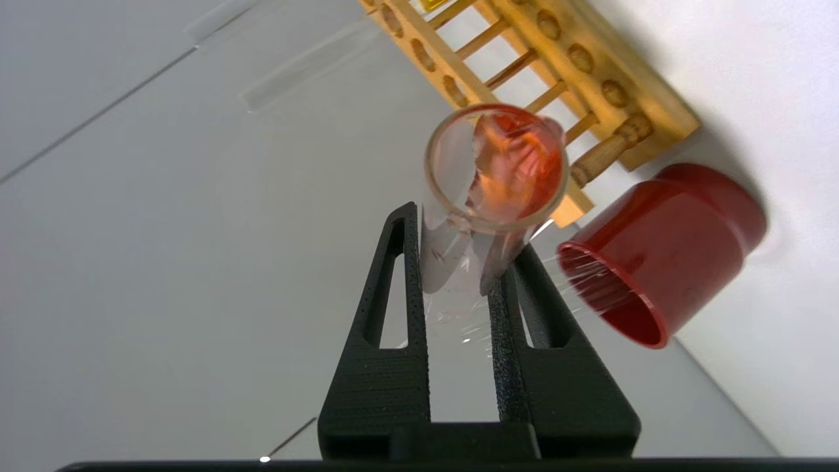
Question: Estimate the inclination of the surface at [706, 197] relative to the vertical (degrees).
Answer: 5°.

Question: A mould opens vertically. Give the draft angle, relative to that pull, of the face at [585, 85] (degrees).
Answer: 88°.

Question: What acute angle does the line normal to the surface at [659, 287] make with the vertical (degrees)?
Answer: 82°.

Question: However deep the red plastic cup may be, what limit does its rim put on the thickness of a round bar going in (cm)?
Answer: 7 centimeters.

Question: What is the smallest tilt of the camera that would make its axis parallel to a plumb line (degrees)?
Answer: 84°.

